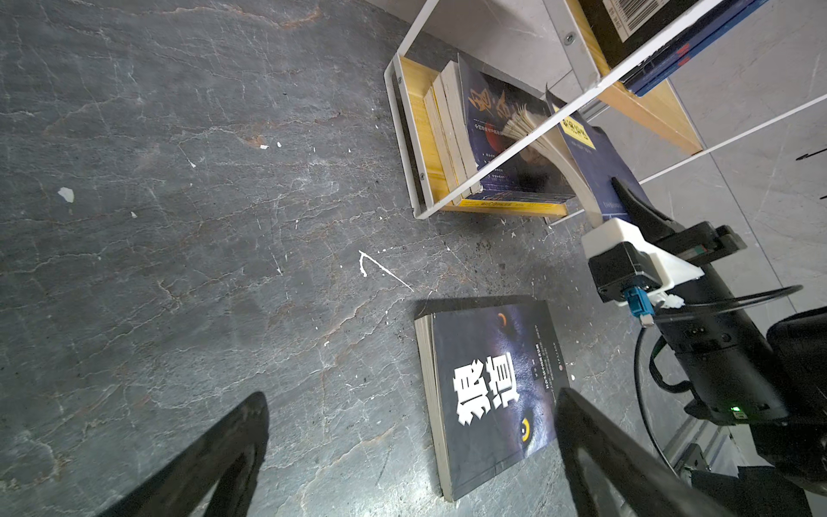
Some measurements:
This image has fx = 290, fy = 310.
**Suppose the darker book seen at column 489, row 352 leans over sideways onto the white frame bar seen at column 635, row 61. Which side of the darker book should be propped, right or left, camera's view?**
right

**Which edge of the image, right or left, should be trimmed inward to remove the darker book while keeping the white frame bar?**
left

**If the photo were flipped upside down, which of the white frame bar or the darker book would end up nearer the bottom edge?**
the white frame bar

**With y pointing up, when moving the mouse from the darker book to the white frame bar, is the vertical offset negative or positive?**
positive

